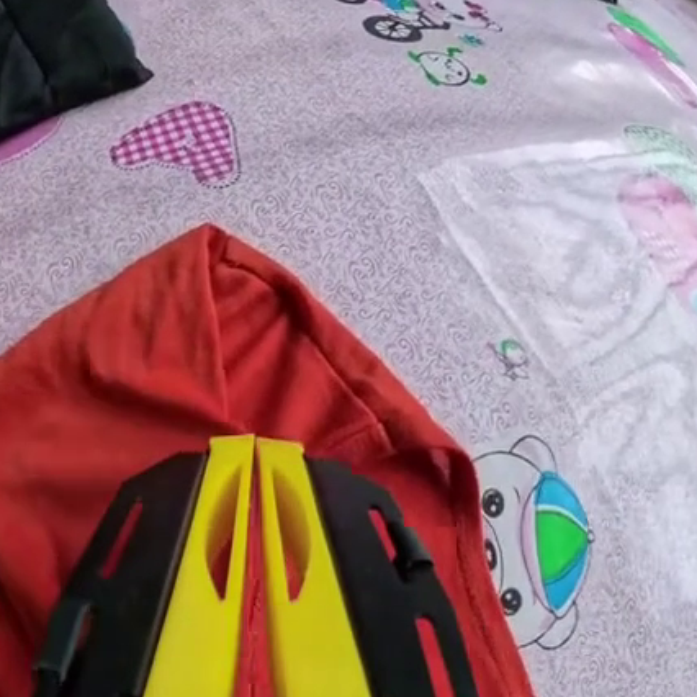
What depth would a depth sensor at the camera report for the point at (617, 326)? [meters] Tell me briefly. -> Maybe 0.320 metres.
What's the camera's distance to the point at (200, 25)? [meters] Tell me briefly. -> About 0.397 metres.
Find the depth of the point at (56, 319). [meters] Tell me briefly. -> About 0.212 metres from the camera.
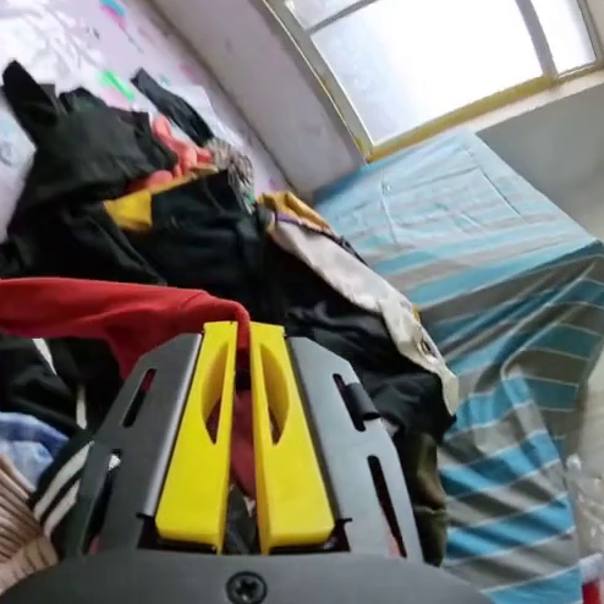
What depth would a depth sensor at the camera report for the point at (49, 372)? [meters] Tell me briefly. -> Maybe 0.356 metres.
What's the camera's distance to the point at (149, 91)? [meters] Tell me briefly. -> About 1.041 metres.
Find the depth of the point at (455, 461). [meters] Tell me briefly. -> About 0.740 metres from the camera.
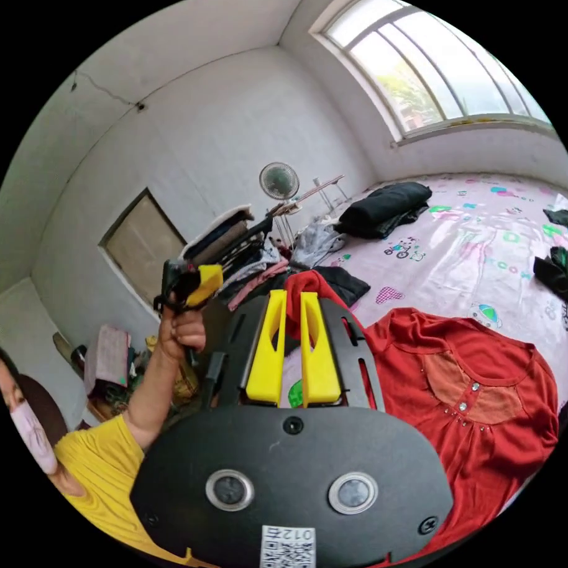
What depth would a depth sensor at the camera report for the point at (245, 144)? [meters] Tell me briefly. -> Maybe 1.664 metres.
What's the camera's distance to the point at (300, 144)? [meters] Tell me briefly. -> About 1.804 metres.
Find the depth of the point at (247, 271). [meters] Tell me briefly. -> About 0.930 metres from the camera.
